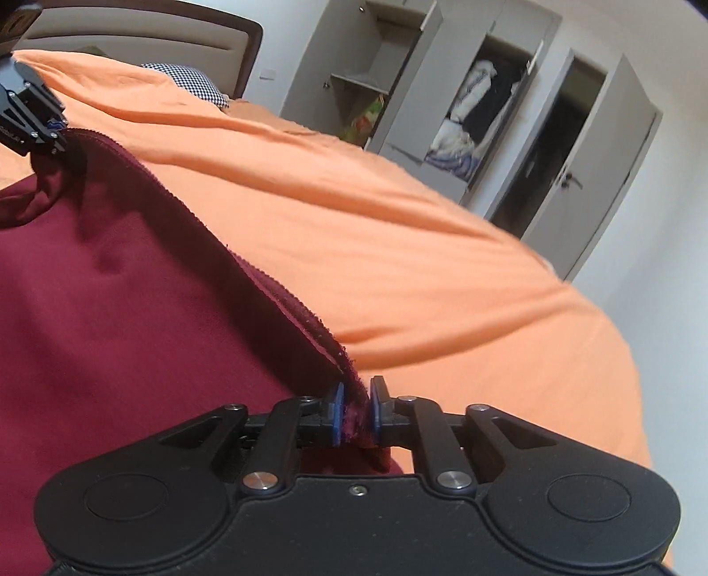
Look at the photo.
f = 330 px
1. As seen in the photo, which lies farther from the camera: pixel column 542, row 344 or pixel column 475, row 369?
pixel column 542, row 344
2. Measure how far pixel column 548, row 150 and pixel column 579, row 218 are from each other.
0.92 metres
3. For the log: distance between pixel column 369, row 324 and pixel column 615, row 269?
2.86 metres
